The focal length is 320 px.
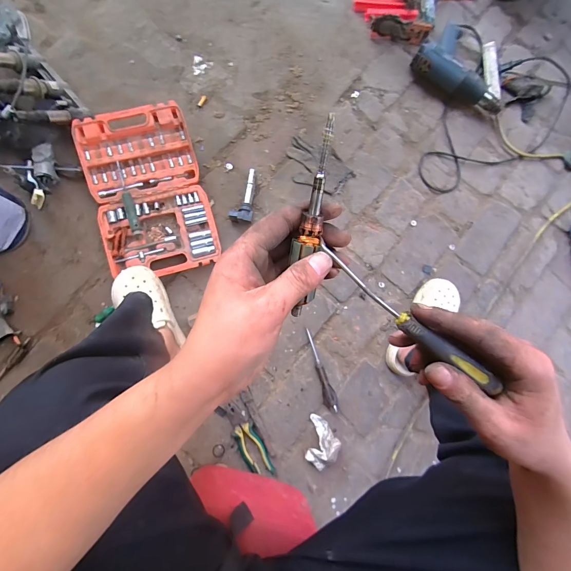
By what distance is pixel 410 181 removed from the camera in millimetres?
862

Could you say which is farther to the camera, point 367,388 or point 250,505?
point 367,388

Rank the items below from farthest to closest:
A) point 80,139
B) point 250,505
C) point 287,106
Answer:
point 287,106
point 80,139
point 250,505

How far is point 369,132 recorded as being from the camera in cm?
86.5

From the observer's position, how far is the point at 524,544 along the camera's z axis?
11.18 inches

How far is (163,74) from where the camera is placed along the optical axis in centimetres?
81.5

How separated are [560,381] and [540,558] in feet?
2.574

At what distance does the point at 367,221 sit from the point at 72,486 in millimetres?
781

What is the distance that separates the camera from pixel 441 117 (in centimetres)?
89.8

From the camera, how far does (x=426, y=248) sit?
0.835 m

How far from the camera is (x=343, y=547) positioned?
41.4cm

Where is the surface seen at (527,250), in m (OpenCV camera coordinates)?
(0.655, -0.095, 0.855)

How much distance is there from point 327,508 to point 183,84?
3.613ft

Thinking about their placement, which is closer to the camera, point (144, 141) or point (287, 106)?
point (144, 141)

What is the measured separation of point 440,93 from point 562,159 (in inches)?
15.93

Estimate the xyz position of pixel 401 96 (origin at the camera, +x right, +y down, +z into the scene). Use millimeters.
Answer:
(330, -536, 896)

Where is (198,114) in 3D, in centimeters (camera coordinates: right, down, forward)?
(-22.4, -44.0, 81.2)

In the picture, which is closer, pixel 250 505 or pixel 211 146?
pixel 250 505

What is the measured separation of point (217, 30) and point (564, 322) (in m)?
1.220

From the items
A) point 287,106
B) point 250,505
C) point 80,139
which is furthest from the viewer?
point 287,106

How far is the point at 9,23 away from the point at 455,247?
3.489ft

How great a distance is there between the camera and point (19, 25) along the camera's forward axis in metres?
0.582

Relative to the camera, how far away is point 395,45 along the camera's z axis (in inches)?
35.84
